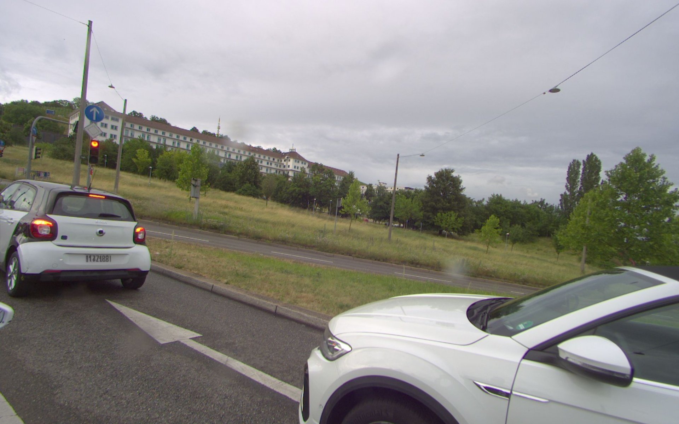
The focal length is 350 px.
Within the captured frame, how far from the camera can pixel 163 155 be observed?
74.9 m

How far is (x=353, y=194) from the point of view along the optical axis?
4616 centimetres

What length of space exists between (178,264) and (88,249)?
3144mm

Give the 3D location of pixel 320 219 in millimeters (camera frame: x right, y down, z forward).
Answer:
(-3314, -226, 56523)

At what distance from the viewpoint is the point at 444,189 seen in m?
74.7

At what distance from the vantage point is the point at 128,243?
17.5 ft

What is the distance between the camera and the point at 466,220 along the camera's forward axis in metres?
73.7

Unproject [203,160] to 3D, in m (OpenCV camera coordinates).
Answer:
(-17.32, -7.37, 43.99)

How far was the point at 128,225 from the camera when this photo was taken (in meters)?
5.37

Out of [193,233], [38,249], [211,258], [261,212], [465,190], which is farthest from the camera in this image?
[465,190]

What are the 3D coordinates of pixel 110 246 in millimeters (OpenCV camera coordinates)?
(-3371, 350, 5101)

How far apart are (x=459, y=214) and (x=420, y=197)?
9538 mm

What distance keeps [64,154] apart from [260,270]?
8913 centimetres

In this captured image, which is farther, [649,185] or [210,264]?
[649,185]

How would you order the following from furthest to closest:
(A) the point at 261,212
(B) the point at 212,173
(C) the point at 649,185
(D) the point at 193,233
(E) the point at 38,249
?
1. (B) the point at 212,173
2. (A) the point at 261,212
3. (C) the point at 649,185
4. (D) the point at 193,233
5. (E) the point at 38,249

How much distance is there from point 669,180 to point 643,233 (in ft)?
19.4

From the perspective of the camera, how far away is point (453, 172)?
7715 cm

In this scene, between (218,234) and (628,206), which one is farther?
(628,206)

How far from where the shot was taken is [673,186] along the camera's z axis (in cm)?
2631

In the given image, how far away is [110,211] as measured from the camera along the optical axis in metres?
6.21

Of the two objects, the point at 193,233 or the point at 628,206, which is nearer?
the point at 193,233

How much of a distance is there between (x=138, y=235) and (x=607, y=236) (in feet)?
103

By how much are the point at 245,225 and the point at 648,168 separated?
96.6 feet
